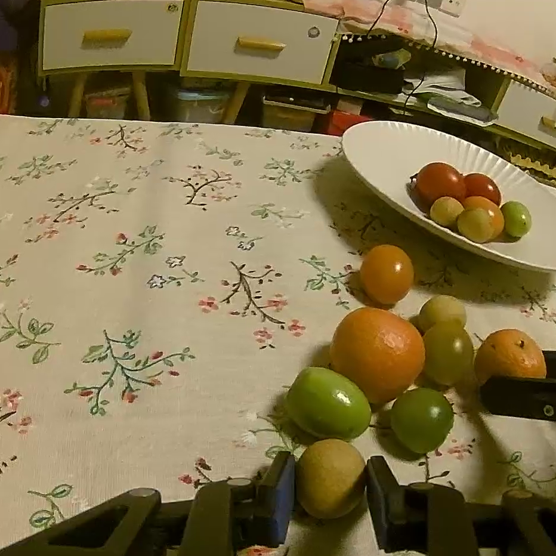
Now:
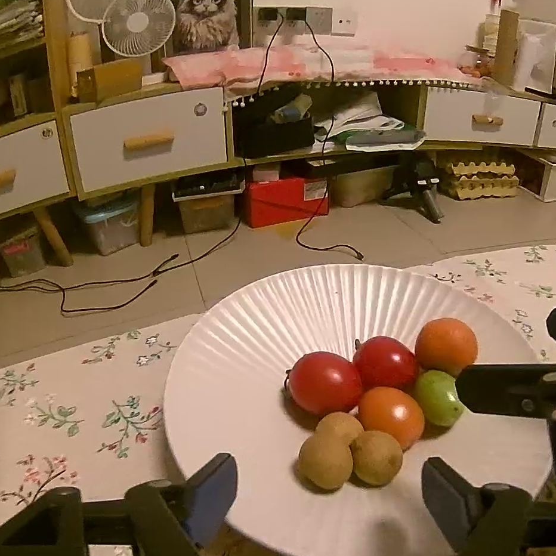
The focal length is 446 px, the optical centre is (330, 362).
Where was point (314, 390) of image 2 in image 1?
[436, 180]
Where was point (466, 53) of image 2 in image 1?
[551, 64]
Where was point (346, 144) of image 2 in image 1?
[428, 103]
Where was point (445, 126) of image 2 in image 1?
[515, 117]
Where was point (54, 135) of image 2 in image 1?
[178, 12]
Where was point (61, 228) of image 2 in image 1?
[151, 96]
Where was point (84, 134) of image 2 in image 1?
[205, 20]
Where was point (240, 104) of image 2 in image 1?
[349, 39]
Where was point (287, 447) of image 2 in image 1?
[410, 209]
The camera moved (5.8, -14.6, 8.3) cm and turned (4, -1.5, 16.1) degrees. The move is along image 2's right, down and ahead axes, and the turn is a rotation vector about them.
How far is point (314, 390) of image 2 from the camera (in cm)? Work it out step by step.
Match in image 1: (436, 180)
Lens distortion: too large to triangulate
Depth by eye ≈ 23.1 cm
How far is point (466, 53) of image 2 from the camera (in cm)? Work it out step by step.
Match in image 1: (551, 64)
Lens distortion: too large to triangulate
Depth by eye ≈ 118.0 cm
